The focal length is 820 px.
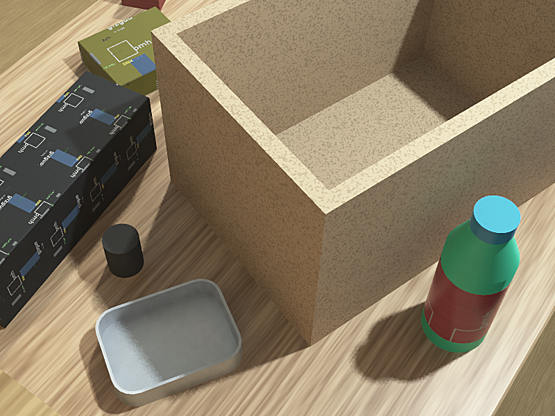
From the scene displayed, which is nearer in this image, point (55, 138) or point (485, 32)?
point (55, 138)

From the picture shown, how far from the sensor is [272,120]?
2.396 ft

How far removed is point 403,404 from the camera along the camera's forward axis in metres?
0.60

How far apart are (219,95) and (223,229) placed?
14.8 cm

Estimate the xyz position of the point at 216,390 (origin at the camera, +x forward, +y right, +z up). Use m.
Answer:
(0.602, -0.045, -0.134)

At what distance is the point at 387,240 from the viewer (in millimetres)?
577

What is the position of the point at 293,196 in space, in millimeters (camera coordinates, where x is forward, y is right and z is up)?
(515, 10, 7)

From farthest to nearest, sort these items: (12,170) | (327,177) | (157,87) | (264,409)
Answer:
(157,87) > (327,177) > (12,170) > (264,409)

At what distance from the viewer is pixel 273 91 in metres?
0.70

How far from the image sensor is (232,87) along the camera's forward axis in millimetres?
662

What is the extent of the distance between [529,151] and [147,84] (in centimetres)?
35.4

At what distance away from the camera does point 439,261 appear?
1.891 ft

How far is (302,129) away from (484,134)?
0.762 feet

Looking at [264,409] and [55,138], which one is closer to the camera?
[264,409]

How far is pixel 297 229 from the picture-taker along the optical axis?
53.6 centimetres

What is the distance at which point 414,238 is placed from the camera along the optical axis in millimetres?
607

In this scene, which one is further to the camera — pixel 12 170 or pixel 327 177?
pixel 327 177

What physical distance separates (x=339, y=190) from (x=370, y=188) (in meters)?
0.02

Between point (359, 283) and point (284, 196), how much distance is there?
0.11 meters

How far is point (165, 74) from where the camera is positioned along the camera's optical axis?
23.67 inches

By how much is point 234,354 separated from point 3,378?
296 millimetres

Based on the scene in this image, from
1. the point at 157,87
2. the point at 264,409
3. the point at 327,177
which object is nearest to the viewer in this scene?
the point at 264,409

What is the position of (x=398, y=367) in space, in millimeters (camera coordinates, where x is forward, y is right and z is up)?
(615, 91, -120)
